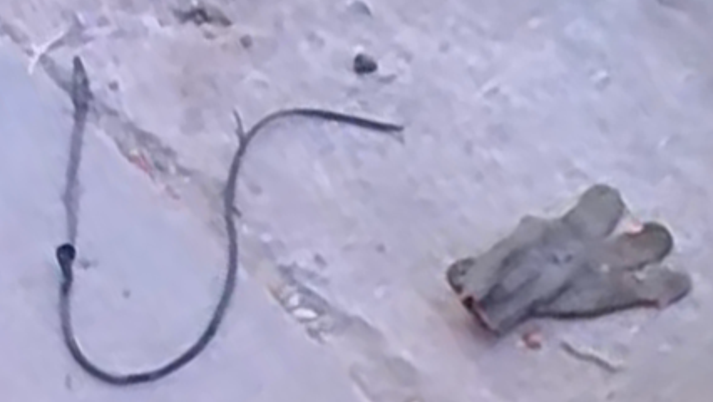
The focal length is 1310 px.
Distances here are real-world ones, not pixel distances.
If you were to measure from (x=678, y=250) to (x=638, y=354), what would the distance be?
103mm

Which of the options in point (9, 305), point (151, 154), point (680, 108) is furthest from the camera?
point (680, 108)

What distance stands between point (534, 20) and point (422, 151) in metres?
0.198

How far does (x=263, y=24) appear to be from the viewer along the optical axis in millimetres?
1082

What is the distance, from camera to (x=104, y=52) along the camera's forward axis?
1.026 metres

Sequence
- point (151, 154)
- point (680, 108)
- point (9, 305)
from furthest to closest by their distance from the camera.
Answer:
1. point (680, 108)
2. point (151, 154)
3. point (9, 305)

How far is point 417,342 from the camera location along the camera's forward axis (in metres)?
0.914

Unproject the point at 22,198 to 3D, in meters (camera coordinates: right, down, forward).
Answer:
(-0.238, -0.001, 0.919)

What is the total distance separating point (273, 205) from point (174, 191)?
0.074 meters

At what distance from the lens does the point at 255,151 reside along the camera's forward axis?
0.989 metres

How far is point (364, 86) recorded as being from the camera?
1.060 meters

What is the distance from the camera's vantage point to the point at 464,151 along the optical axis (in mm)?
1030

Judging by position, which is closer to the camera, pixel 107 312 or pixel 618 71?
pixel 107 312

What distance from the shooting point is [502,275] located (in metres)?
0.929

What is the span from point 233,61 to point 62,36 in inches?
5.46

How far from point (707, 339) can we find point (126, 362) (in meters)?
0.409

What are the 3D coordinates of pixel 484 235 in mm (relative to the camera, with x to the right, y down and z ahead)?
(92, 25, 974)

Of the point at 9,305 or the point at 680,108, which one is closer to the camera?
the point at 9,305

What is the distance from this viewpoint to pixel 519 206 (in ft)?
3.277

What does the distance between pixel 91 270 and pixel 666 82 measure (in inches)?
20.27

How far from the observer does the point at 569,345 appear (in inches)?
36.75

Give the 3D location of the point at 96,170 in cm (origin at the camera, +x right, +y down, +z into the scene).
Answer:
(-19.0, -2.2, 94.6)
